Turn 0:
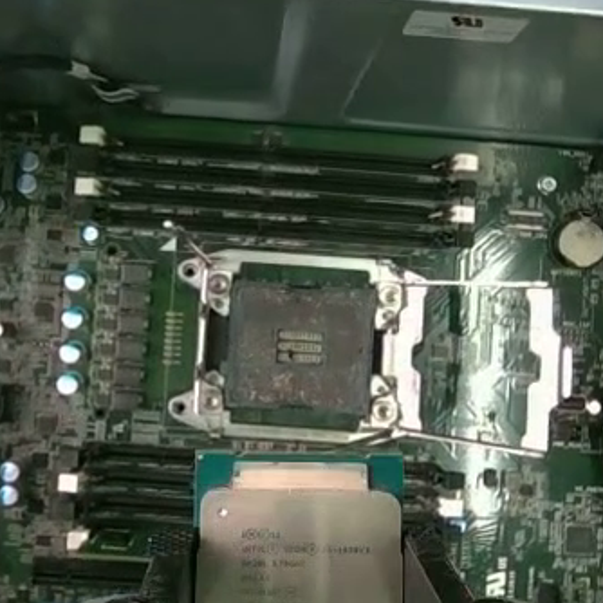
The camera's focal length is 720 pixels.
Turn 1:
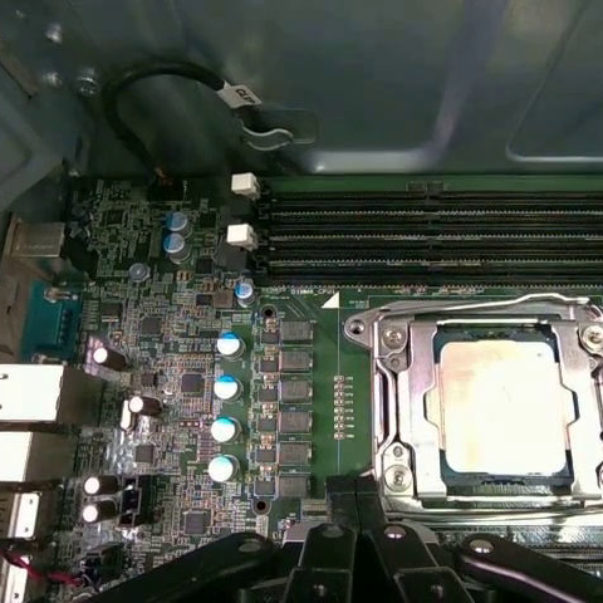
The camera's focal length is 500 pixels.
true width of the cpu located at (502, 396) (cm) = 5
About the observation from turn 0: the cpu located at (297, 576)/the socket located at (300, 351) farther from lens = socket
